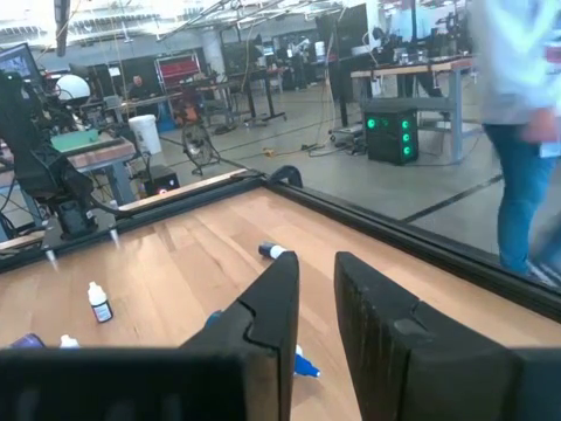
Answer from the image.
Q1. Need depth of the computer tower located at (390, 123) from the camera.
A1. ~337 cm

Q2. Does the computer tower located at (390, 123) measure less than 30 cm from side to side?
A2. no

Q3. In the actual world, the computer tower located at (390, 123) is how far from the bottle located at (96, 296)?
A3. ~328 cm

